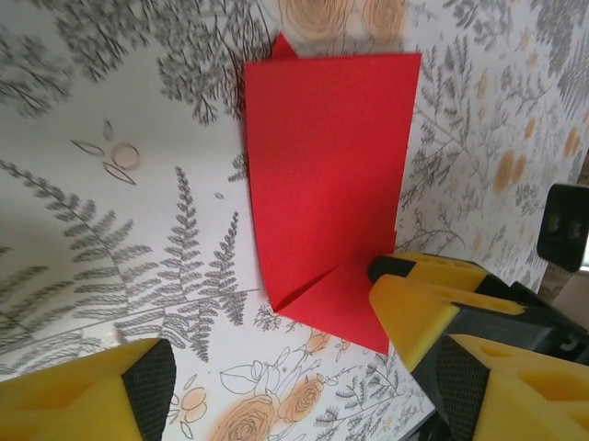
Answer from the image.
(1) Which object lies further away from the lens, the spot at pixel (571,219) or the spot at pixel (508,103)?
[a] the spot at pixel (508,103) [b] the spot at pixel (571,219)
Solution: a
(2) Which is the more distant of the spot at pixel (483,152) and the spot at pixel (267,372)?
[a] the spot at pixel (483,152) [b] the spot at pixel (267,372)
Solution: a
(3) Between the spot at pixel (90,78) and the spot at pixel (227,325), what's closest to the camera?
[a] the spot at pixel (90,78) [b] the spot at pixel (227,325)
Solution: a
